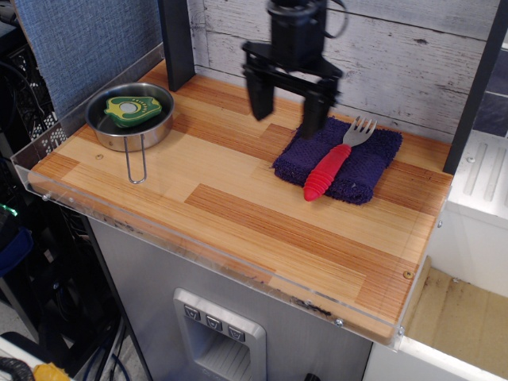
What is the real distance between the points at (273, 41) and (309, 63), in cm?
3.6
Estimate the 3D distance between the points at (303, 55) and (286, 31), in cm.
2.7
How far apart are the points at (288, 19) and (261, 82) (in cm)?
7.8
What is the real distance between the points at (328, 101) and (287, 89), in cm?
4.2
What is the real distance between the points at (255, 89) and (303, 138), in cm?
6.4
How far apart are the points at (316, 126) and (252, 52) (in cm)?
8.8
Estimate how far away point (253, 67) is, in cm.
43.7
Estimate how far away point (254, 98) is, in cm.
45.0
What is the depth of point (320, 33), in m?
0.413
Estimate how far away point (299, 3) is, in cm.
37.4
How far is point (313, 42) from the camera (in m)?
0.410
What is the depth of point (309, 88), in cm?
41.3
